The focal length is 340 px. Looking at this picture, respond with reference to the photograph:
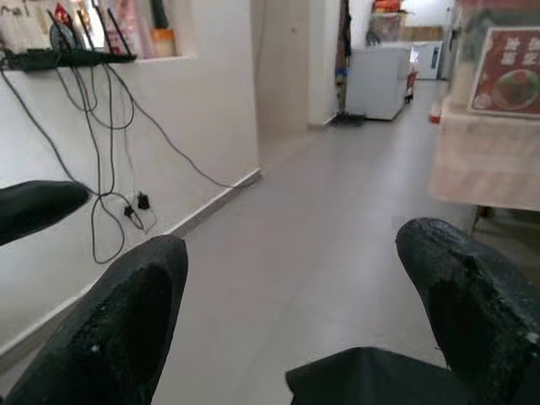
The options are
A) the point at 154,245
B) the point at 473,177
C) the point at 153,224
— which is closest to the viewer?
the point at 154,245

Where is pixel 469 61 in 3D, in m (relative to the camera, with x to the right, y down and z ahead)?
(0.524, -0.367, 0.888)

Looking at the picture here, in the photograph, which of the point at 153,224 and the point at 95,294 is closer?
the point at 95,294

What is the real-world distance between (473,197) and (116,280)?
3.349ft

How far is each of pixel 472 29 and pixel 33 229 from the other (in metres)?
1.029

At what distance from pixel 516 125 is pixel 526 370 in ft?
3.100

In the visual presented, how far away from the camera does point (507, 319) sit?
0.061 metres

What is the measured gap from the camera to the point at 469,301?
7.0cm

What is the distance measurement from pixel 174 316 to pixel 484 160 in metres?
0.968

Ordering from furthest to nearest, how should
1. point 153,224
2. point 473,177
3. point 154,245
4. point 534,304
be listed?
point 153,224, point 473,177, point 154,245, point 534,304

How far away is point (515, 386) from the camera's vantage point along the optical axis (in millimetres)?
60

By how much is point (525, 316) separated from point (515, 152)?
955 millimetres

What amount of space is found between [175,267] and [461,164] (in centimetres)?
96.2

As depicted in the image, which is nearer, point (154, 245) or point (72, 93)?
point (154, 245)

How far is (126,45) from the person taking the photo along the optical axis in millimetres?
1222

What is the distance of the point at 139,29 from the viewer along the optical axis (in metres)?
1.261

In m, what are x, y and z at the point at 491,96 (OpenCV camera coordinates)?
(0.559, -0.264, 0.855)

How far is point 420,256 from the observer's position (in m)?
0.089

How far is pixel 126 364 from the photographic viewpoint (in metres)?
0.065

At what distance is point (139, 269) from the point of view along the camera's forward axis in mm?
74

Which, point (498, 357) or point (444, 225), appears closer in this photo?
point (498, 357)

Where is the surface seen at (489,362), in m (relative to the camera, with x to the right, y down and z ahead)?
(0.042, 0.031, 0.065)

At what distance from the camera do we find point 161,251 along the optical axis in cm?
8.5
